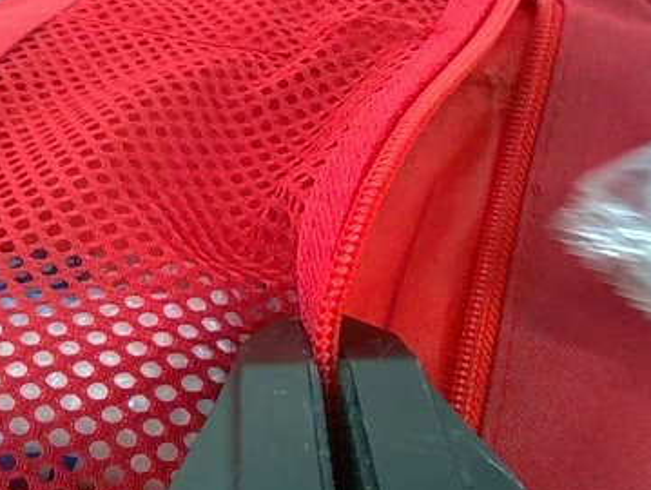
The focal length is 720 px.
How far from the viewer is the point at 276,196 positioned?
117 mm

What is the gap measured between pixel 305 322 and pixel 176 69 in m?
0.071

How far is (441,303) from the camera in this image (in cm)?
11.7

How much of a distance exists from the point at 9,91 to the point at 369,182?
0.256ft

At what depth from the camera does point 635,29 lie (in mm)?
160

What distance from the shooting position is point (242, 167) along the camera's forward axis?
123mm

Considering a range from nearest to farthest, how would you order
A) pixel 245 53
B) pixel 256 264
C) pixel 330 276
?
pixel 330 276 → pixel 256 264 → pixel 245 53

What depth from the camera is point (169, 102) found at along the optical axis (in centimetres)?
13.0

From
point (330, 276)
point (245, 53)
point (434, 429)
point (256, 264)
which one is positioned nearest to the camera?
point (434, 429)

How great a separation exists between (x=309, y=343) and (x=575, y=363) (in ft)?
0.178

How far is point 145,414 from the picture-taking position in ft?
0.298

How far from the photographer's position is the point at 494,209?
0.414 ft

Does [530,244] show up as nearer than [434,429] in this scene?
No

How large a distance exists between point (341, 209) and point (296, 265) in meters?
0.014

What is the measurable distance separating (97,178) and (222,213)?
2.2 centimetres

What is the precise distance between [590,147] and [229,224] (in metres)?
0.071

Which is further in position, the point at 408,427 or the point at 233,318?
the point at 233,318

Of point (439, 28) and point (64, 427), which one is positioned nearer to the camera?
point (64, 427)

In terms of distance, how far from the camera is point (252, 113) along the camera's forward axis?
0.434 ft

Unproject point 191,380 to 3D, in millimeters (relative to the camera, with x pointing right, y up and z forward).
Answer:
(-18, -18, 93)

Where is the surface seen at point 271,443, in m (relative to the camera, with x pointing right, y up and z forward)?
(-0.005, -0.018, 0.064)

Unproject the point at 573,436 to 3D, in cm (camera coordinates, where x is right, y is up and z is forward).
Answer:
(3.7, -2.8, 10.9)

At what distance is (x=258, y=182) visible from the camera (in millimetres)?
121
